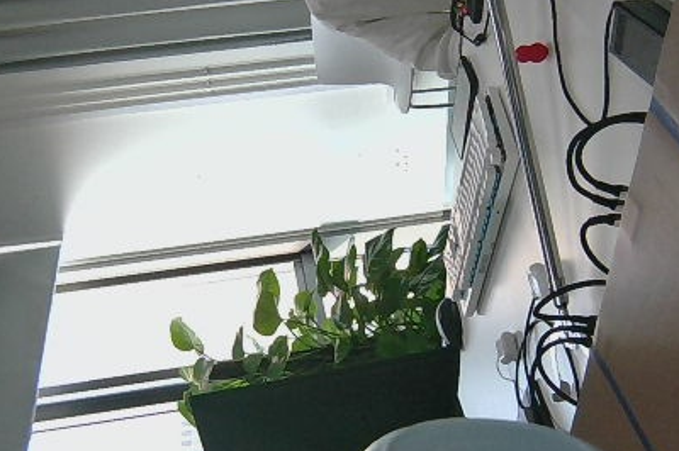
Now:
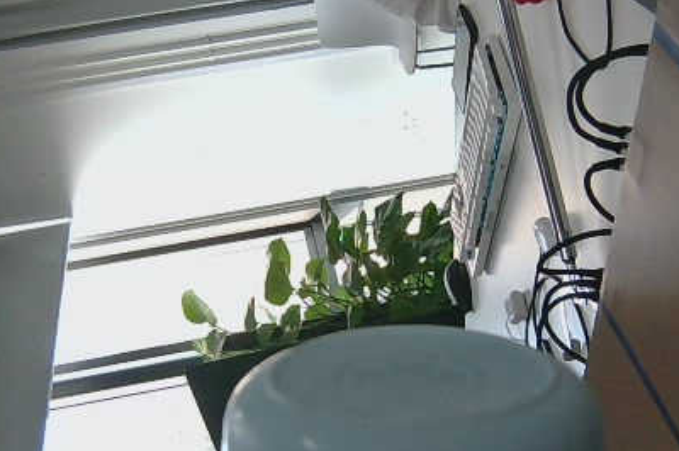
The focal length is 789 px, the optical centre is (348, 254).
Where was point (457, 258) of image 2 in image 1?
[449, 297]
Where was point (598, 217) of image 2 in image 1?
[591, 268]
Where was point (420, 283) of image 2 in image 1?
[407, 319]
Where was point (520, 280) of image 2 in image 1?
[511, 321]
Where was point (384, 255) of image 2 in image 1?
[373, 289]
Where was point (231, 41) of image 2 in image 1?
[229, 74]
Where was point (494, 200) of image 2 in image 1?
[489, 244]
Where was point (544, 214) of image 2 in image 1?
[537, 260]
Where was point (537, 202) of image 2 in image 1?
[531, 248]
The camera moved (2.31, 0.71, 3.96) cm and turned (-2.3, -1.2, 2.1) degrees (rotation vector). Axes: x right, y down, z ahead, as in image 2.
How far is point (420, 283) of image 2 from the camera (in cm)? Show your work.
Same point in image 1: (407, 319)
Lens distortion: small
With the camera's turn undone = (407, 319) rotated by (2.3, 1.2, -2.1) degrees = (425, 285)
Disparity in x = 425 - 420 = 5 px, too small to triangulate
Depth by eye ≈ 293.2 cm
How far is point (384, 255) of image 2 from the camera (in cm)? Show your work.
Same point in image 1: (373, 289)
Lens distortion: small
With the camera's turn undone = (373, 289) rotated by (2.3, 1.2, -2.1) degrees = (390, 256)
Disparity in x = 390 - 384 = 6 px, too small to triangulate
Depth by eye ≈ 300.2 cm
